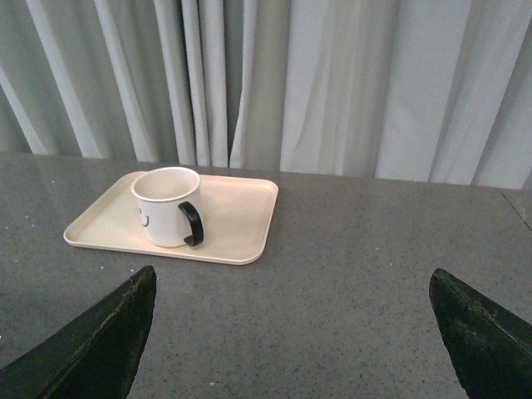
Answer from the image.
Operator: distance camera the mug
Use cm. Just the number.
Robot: 50.9
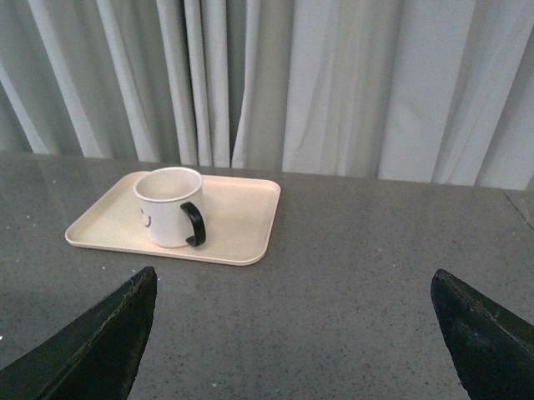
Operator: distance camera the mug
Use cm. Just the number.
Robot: 50.8
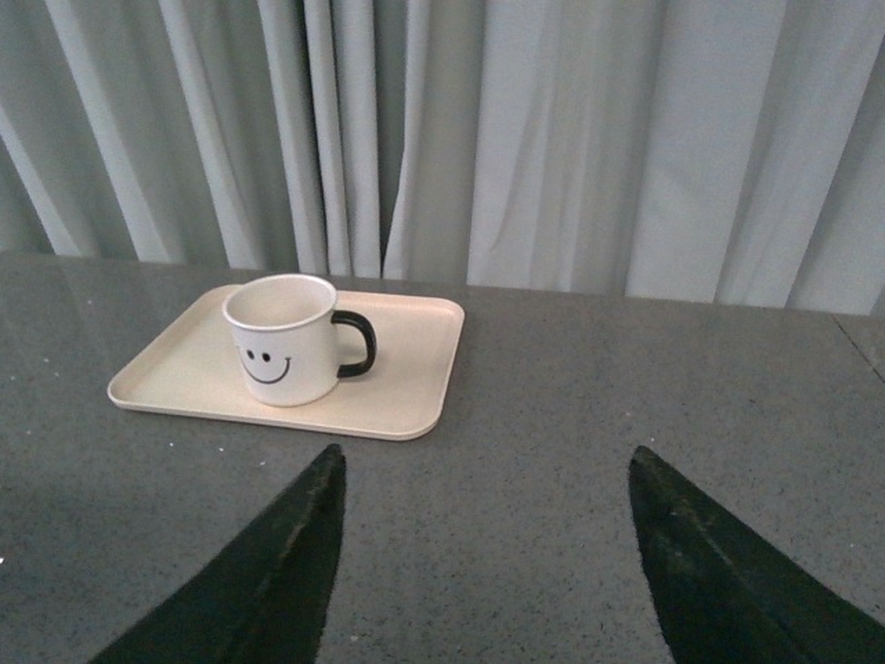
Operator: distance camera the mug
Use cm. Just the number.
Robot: 43.7
